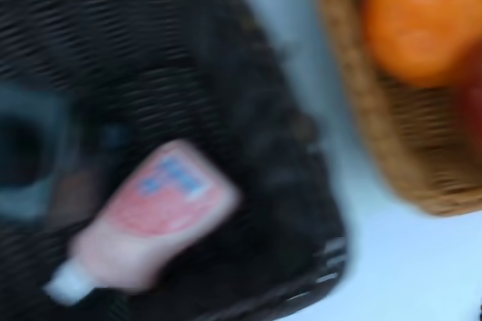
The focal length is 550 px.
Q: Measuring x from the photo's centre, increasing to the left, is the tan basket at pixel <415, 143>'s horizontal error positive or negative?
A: negative
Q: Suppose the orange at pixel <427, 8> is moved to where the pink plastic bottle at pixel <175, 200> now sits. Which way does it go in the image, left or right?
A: left
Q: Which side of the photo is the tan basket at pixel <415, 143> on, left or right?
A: right
